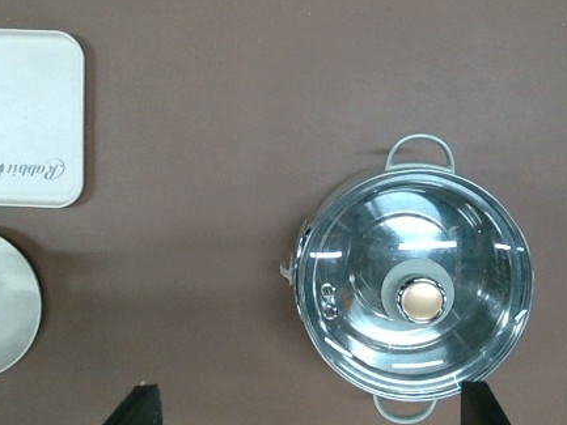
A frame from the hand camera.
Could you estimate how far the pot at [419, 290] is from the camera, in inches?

approx. 18.4 in

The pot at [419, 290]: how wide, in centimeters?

approx. 24.0 cm

